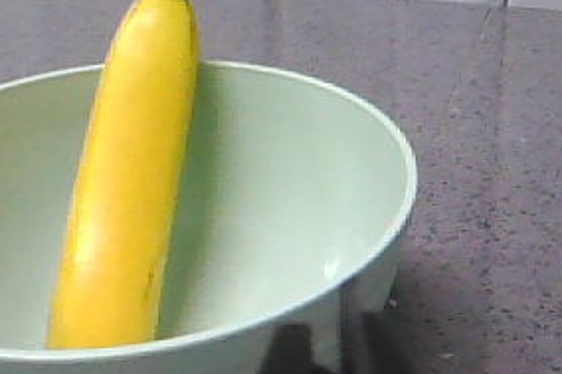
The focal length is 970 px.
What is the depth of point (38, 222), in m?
0.412
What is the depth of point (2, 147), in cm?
40.3
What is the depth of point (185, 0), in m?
0.397
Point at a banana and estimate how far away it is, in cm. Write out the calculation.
Position in the image: (107, 293)
Endpoints: (79, 160), (179, 176)
Size in pixels = √((179 - 79)² + (176 - 160)²) = 101 px
True size ≈ 3.9 cm
Depth = focal length · true size / size in pixels = 970 · 3.9 / 101 = 37.5 cm
